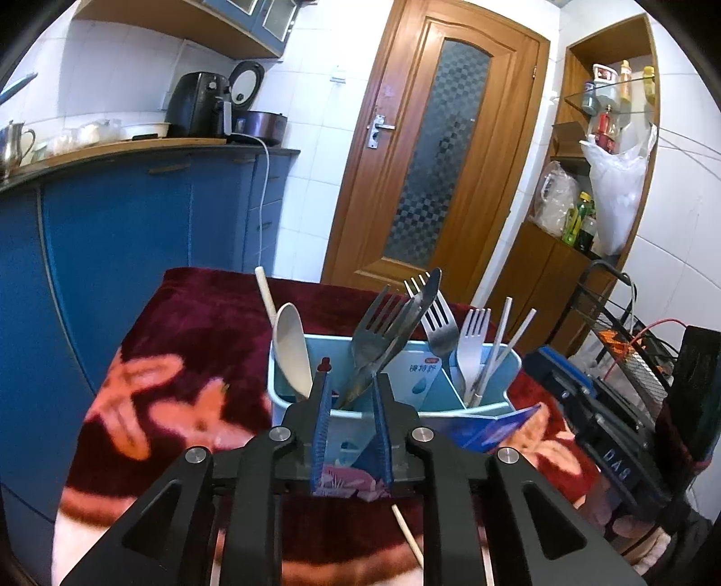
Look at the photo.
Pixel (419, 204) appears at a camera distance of one hundred thirty centimetres.
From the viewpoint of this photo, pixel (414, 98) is one hundred two centimetres away.
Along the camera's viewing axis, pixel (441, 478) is six centimetres out.
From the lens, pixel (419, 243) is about one hundred forty centimetres away.
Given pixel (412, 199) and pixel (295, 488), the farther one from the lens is pixel (412, 199).
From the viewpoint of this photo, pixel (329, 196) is one hundred thirty-five centimetres away.
